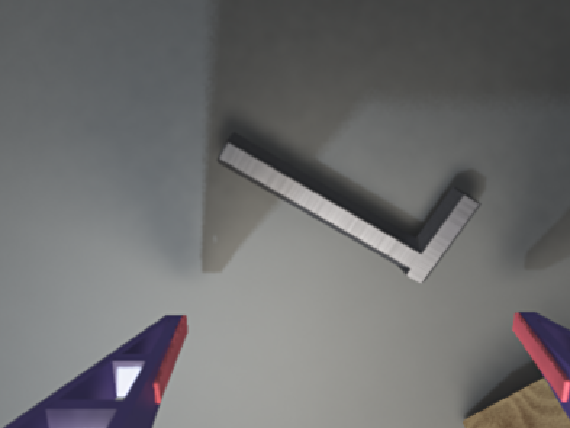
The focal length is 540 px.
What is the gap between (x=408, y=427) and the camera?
0.530ft

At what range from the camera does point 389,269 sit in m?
0.146

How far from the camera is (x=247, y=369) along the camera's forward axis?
157 mm

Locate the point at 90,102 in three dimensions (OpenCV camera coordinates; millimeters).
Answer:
(-48, -28, 135)

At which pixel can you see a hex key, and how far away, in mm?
(353, 214), 134 mm

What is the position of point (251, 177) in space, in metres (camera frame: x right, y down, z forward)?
(-0.008, -0.009, 0.132)

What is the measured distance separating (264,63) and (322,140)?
0.077 feet

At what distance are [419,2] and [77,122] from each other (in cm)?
8.8

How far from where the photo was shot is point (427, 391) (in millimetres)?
157

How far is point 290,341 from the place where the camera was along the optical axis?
154 mm

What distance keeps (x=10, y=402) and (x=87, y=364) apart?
2.8cm

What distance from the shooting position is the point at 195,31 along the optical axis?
0.129 metres

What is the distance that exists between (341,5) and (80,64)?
2.54 inches

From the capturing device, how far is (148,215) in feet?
0.471

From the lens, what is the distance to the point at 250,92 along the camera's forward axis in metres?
0.133
